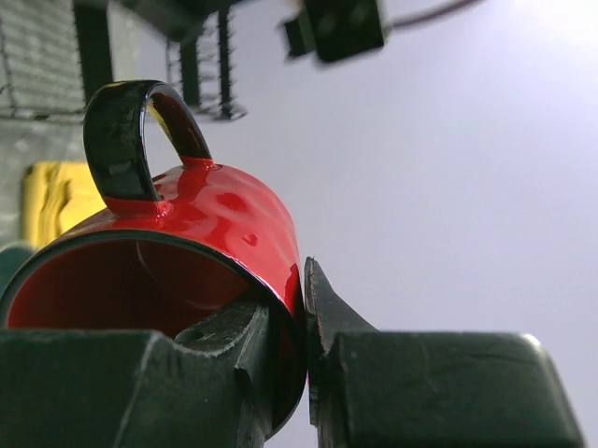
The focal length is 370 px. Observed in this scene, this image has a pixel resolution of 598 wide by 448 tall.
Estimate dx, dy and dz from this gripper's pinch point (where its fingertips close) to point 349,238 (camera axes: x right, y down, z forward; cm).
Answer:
(9.3, 1.4, 58.2)

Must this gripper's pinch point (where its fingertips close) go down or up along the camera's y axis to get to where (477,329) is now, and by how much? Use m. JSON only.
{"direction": "down", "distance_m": 0.185}

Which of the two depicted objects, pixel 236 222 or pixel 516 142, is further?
pixel 516 142

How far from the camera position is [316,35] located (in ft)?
0.656

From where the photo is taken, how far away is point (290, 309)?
9.9 cm

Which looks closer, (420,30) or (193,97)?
(193,97)

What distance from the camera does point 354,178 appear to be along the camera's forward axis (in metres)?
0.753

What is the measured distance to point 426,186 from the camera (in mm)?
740

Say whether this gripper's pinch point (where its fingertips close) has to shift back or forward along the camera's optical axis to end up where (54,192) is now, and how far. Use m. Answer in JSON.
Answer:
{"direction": "forward", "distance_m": 0.323}

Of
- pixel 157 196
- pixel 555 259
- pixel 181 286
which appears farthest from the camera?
pixel 555 259

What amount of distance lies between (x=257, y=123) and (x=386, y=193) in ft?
1.010

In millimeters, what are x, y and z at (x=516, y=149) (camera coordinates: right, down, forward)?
(431, -149, 747)

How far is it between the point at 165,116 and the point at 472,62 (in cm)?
83.6

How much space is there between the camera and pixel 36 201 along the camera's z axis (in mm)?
457

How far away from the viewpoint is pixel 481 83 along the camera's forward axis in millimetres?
775

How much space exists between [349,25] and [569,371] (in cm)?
76.8

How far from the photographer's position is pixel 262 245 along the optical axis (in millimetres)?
111

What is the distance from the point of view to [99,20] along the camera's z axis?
1.739 ft

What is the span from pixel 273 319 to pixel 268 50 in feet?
2.739

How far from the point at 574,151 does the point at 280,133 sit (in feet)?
1.990

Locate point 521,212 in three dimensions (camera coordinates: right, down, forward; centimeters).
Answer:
(43.1, -2.0, 72.7)

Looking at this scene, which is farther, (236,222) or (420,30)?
(420,30)

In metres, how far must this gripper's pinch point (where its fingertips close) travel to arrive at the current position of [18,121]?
0.486

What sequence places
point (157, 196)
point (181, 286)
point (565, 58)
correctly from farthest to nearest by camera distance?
point (565, 58) > point (181, 286) > point (157, 196)

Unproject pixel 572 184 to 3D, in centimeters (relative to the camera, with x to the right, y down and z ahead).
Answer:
(53.9, -7.7, 73.4)

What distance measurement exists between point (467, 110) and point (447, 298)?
0.392 meters

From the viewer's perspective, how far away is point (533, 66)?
0.777m
